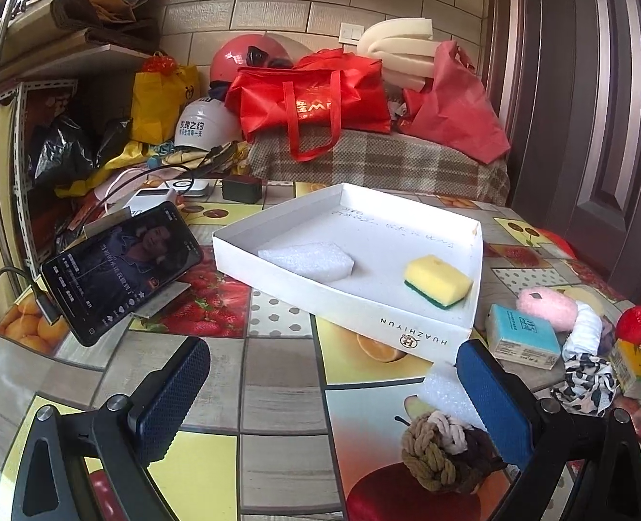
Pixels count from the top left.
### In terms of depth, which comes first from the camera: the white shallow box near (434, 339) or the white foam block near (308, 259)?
white shallow box

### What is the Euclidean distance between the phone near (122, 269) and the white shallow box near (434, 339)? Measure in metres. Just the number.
0.258

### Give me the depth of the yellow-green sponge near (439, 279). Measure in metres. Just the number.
0.276

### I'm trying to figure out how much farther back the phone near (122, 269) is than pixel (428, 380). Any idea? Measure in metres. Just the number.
0.056

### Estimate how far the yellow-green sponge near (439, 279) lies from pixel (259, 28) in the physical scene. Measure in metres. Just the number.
1.042

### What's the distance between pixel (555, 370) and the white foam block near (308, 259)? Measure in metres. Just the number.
0.276

